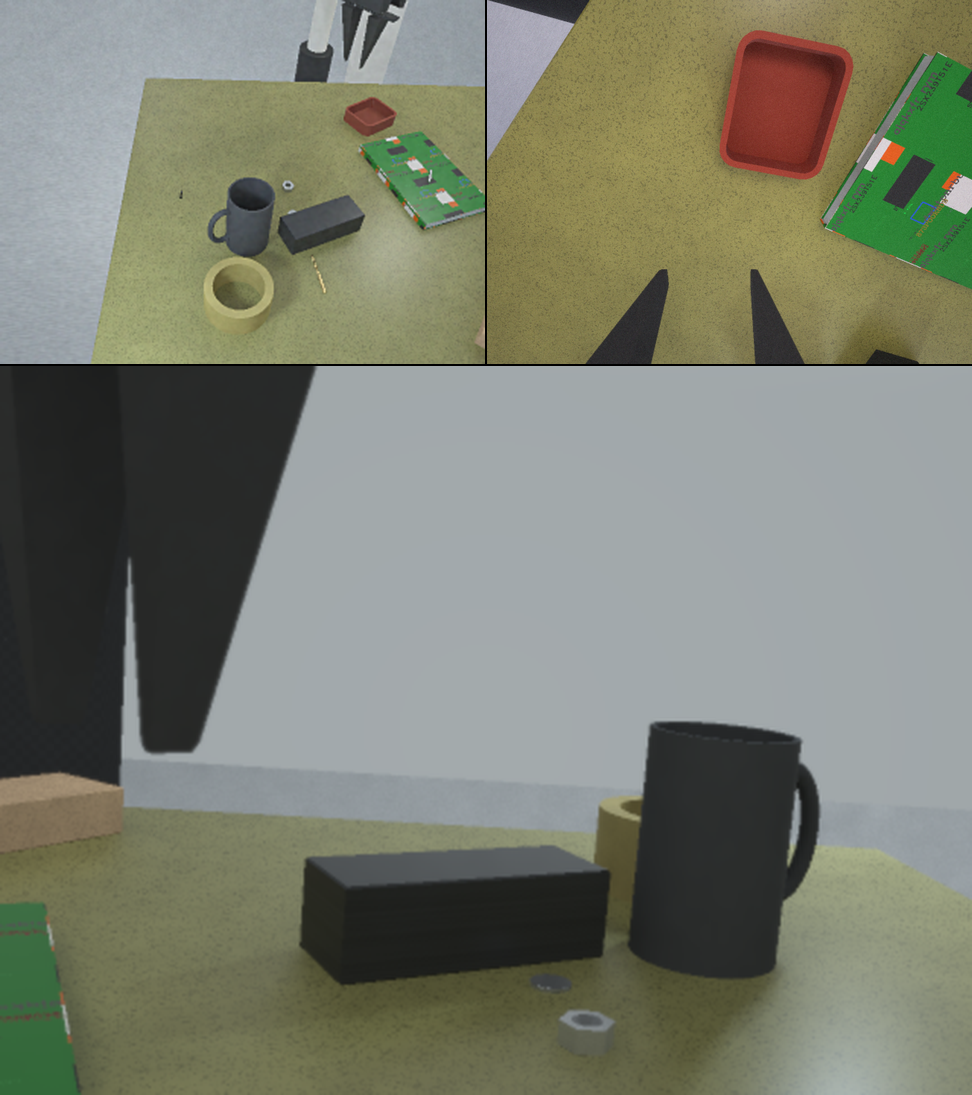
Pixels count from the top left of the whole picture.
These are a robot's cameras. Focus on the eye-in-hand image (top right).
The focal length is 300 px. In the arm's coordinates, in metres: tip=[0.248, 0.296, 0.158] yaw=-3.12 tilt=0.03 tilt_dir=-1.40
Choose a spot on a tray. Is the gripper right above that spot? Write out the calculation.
Tray: pixel (783, 104)
Going straight down, the gripper lands at: (722, 167)
Error right in the picture: about 0.049 m
Error up in the picture: about 0.053 m
Picture right, in the arm's axes = (cos(yaw), sin(yaw)) = (cos(-3.12), sin(-3.12)) = (-1.000, -0.022)
Picture up, in the arm's axes = (-sin(yaw), cos(yaw)) = (0.022, -1.000)
Move = error right * picture right + error up * picture up = 0.049 * (-1.000, -0.022) + 0.053 * (0.022, -1.000) = (-0.048, -0.054) m
Goal = tip + move = (0.248, 0.296) + (-0.048, -0.054) = (0.200, 0.242) m
Distance to move = sqrt((-0.048)^2 + (-0.054)^2) = 0.072 m
Lined up (within 0.02 m)? 0.072 >= 0.02, so no
